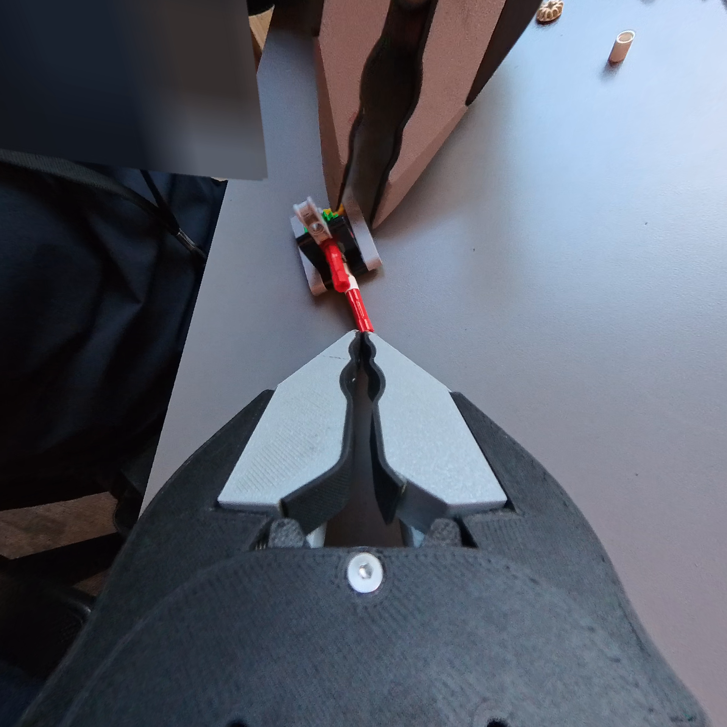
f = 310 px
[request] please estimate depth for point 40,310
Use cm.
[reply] 17.6 centimeters
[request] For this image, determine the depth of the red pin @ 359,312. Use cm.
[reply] 15.1 centimeters
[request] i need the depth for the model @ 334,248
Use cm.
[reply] 14.7 centimeters
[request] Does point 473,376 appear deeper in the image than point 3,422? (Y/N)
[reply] N
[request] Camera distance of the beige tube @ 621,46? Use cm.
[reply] 14.6 centimeters
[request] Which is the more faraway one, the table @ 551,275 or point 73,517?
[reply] Point 73,517
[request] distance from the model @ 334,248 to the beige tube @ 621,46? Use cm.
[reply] 16.8 centimeters
